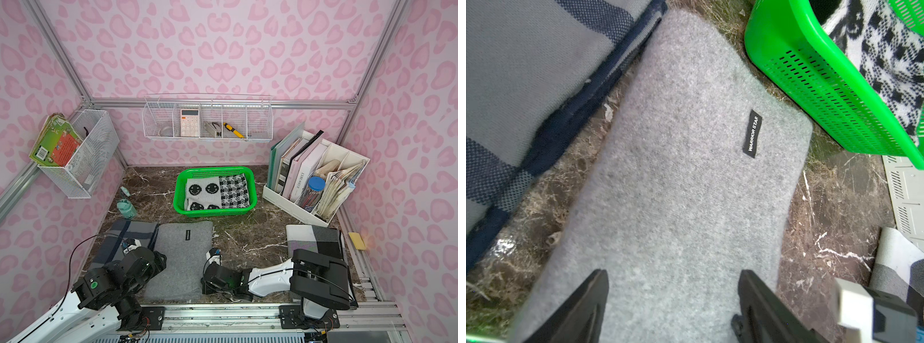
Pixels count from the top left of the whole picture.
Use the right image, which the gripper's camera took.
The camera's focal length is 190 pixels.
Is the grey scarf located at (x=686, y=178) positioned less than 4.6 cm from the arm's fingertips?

No

